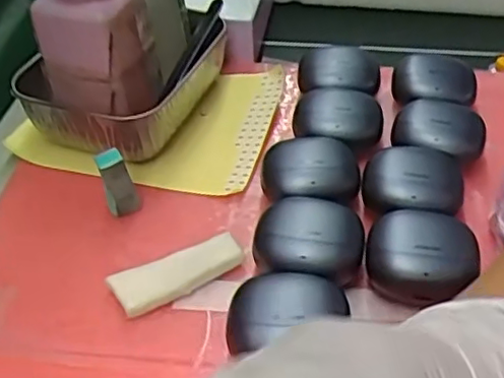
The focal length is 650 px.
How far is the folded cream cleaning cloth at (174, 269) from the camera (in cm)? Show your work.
Opposite edges: (116, 298), (243, 250)
Actual size ≈ 7.1 cm
Apparent size = √((243 - 116)² + (298 - 250)²) = 136 px
Distance from the camera = focal length · actual size / apparent size = 650 · 7.1 / 136 = 33.9 cm
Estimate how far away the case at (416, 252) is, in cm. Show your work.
Opposite edges: (365, 257), (480, 257)
Actual size ≈ 6.0 cm
Apparent size = 480 - 365 = 115 px
Distance from the camera = focal length · actual size / apparent size = 650 · 6.0 / 115 = 33.9 cm
